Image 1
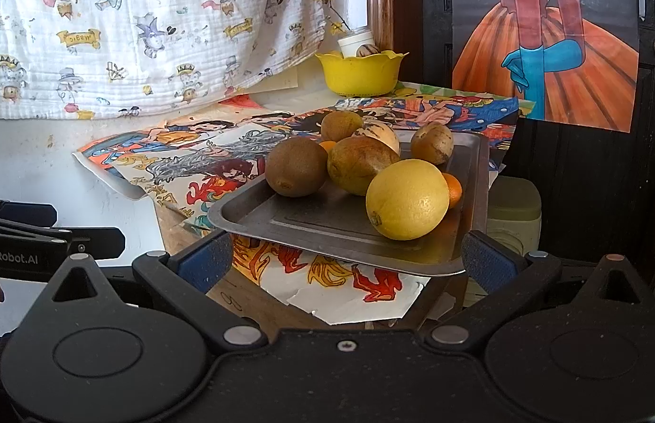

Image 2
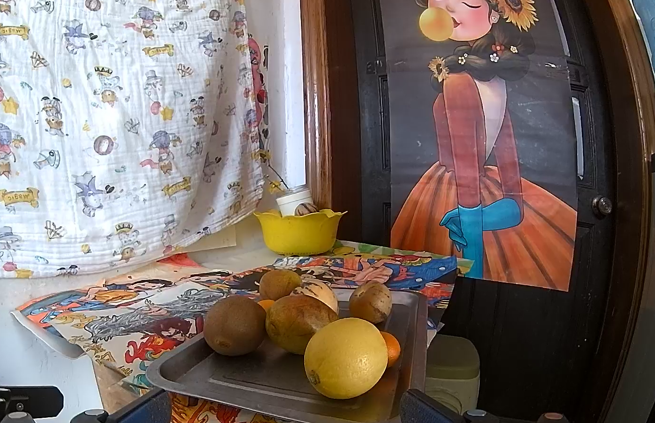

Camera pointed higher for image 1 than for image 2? no
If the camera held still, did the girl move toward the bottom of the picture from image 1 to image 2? yes
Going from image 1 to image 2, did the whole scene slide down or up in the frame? down
